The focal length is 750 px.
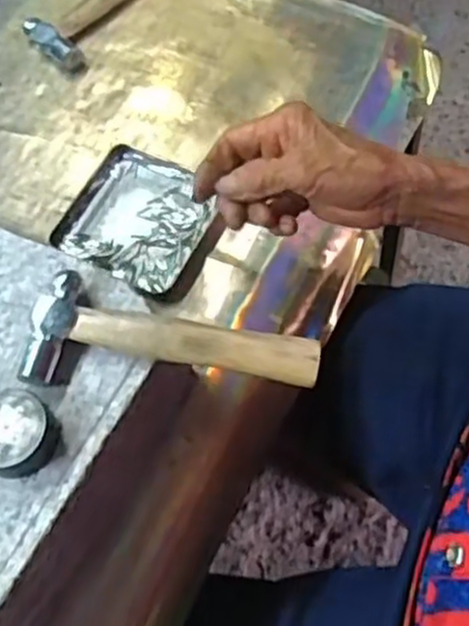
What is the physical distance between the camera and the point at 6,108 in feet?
1.968

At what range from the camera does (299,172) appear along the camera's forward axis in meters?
0.402

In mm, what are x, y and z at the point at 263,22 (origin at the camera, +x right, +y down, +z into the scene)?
(25, -246, 608)

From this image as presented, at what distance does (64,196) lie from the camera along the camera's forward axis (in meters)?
0.555

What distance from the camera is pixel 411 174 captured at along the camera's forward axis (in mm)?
404

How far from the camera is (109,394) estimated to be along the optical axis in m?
0.406

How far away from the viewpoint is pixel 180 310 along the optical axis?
1.673ft

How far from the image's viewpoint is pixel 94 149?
1.868 feet

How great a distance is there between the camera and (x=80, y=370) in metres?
0.414

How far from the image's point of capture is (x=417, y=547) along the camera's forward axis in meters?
0.466
